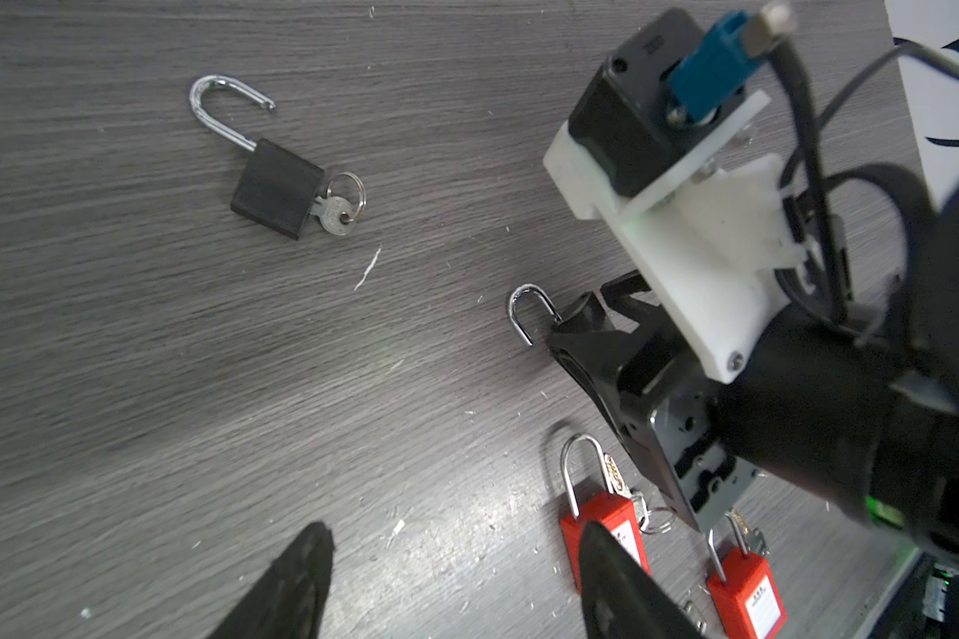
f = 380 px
[request] With the origin at the small black padlock at (282, 179) and x increasing to the left in the image, is the red padlock at (743, 589)'s x coordinate positive or negative?
A. negative
B. positive
[reply] A.
[request] From the camera's view, is it false that the red padlock at (743, 589) is to the right of the gripper?
A. yes
B. no
[reply] B.
[request] Someone sees this photo directly on a screen. Which half, right or left, should they look at to find the small black padlock at (282, 179)?
A. left
B. right
[reply] A.
